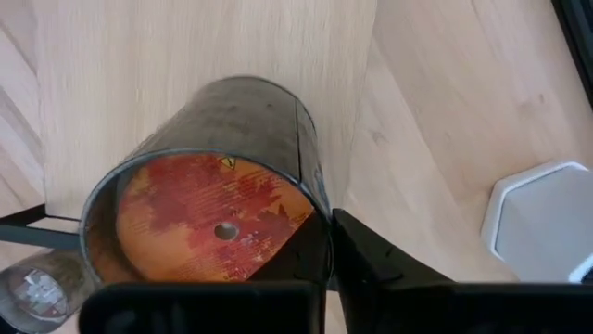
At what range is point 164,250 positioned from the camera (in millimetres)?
116

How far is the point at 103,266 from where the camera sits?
0.331 ft

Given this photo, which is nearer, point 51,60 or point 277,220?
point 277,220

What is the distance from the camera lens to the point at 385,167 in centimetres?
32.9

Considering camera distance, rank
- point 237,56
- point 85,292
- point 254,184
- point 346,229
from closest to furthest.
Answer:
1. point 346,229
2. point 254,184
3. point 237,56
4. point 85,292

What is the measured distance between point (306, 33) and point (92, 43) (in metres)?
0.13

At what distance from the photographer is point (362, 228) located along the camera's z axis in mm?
87

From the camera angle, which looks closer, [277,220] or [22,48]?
[277,220]

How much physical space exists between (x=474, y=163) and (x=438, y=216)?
0.228ft

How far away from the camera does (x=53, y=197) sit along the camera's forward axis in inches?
7.79

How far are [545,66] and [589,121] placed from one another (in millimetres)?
75

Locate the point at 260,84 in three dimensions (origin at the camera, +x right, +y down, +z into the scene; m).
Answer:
(-0.020, -0.046, 0.163)

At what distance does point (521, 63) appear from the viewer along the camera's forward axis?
11.78 inches

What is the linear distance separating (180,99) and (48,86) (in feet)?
0.28

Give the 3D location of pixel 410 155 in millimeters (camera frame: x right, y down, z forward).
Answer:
(123, -15, 325)

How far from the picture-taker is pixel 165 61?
6.93 inches

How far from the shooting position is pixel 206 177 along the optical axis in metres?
0.11
